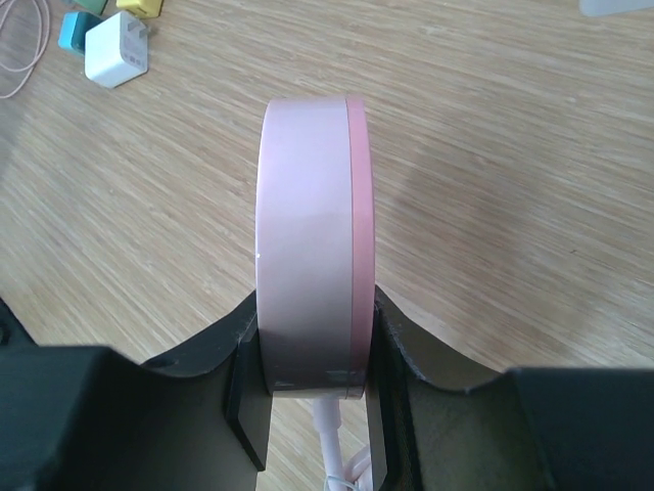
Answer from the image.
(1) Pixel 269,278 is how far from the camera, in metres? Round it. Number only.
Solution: 0.09
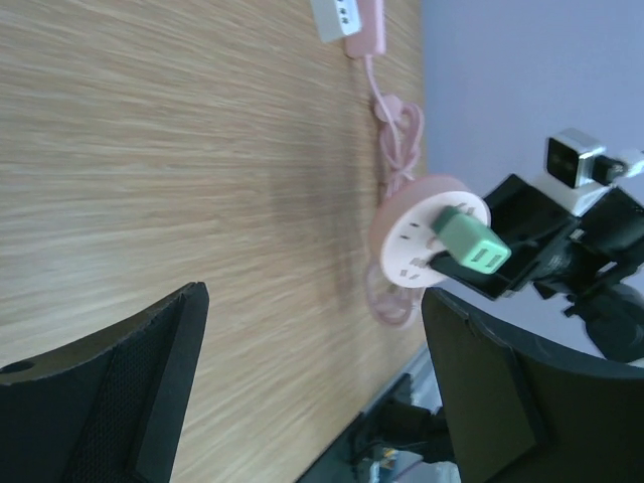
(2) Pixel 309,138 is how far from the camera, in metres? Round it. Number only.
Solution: 0.42
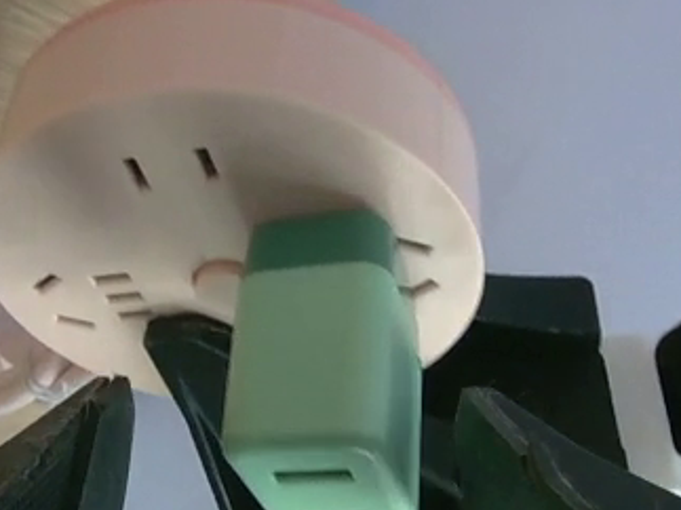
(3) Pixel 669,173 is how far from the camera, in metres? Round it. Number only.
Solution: 0.59
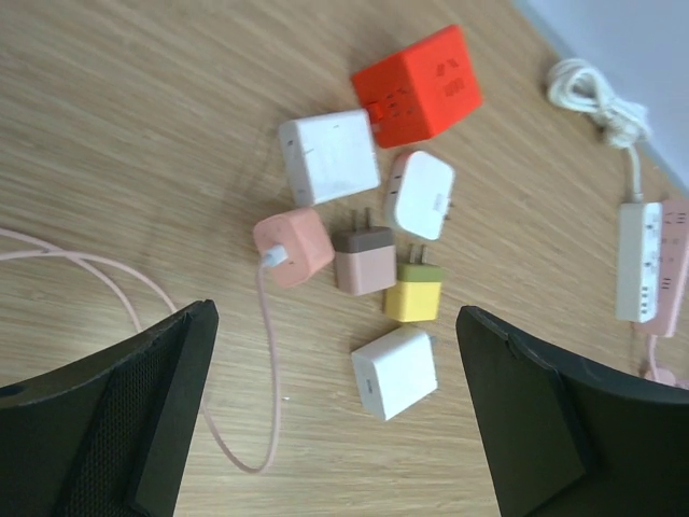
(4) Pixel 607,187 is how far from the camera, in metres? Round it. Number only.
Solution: 0.53
